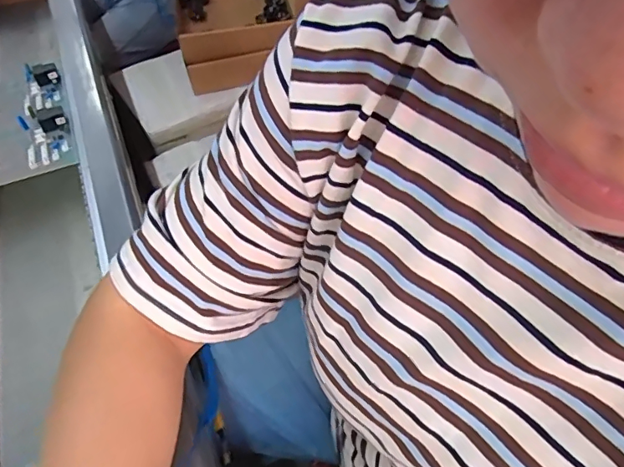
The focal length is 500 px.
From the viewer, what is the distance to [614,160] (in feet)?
0.28

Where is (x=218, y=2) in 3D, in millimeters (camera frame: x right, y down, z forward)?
(-224, -556, 1197)

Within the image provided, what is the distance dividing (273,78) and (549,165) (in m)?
0.18

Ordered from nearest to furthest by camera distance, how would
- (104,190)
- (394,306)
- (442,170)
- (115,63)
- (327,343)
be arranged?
(442,170) → (394,306) → (327,343) → (104,190) → (115,63)

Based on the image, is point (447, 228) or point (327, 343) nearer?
point (447, 228)

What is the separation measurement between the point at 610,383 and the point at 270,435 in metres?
0.43

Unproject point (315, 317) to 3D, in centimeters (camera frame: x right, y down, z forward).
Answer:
(0.2, 4.8, 28.5)

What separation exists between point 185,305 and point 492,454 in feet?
0.60

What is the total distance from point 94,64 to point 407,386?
2.244ft

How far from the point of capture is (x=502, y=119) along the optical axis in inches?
8.06

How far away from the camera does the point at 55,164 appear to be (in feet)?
1.95

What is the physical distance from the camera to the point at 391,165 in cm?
23.2

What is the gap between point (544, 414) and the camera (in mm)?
209

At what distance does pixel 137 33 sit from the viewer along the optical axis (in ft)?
4.13

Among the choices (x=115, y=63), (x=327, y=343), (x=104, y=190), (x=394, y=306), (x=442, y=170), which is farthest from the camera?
(x=115, y=63)

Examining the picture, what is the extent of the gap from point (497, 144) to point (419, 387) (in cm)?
11.8

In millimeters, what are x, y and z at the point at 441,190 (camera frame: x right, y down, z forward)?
(57, -19, 221)

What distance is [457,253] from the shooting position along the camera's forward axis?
0.732 feet

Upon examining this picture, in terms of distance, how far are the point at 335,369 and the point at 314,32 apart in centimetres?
17.9

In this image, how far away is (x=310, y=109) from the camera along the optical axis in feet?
0.78

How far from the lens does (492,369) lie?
0.22 meters

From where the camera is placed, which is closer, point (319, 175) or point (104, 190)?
point (319, 175)

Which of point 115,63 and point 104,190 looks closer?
point 104,190
